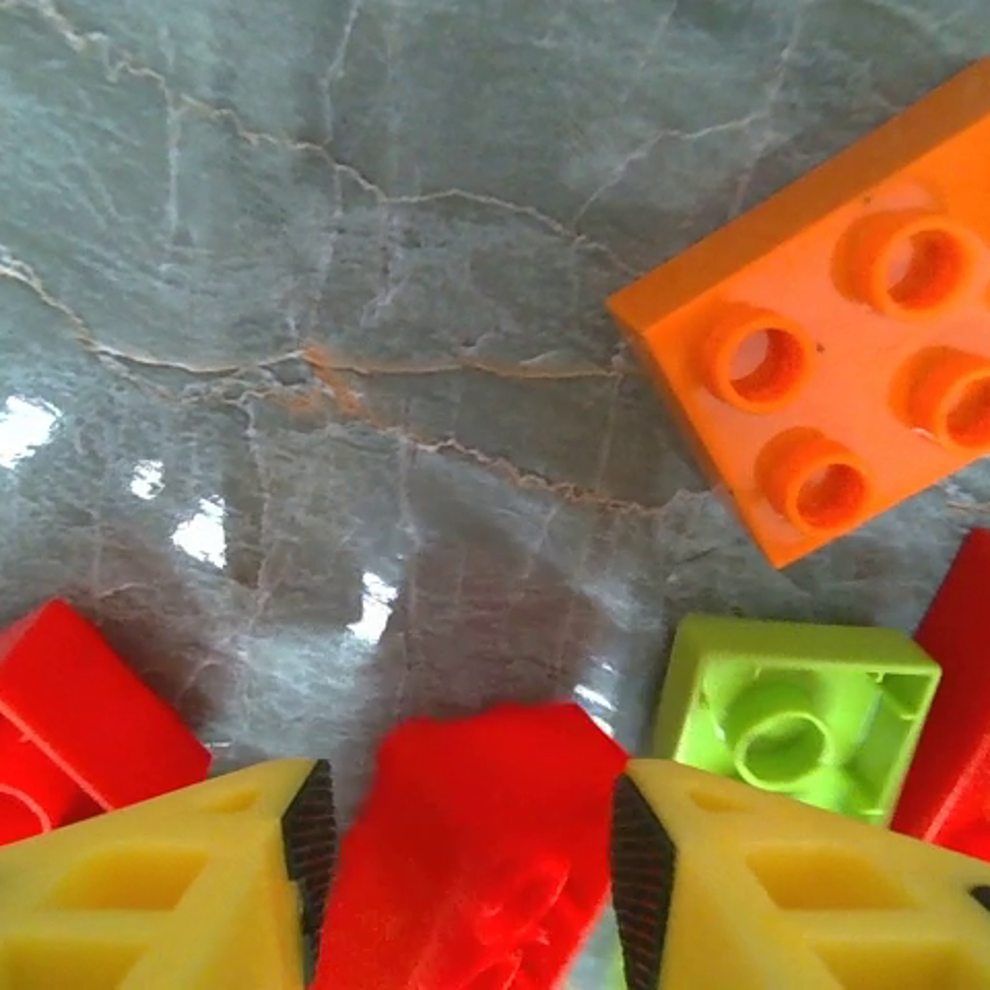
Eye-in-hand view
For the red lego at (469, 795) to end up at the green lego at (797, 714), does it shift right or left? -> Right.
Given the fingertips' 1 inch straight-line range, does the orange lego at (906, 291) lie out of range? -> Yes.
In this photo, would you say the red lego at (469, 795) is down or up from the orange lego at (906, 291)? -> Down.
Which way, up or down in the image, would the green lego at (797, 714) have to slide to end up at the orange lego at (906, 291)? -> Up.
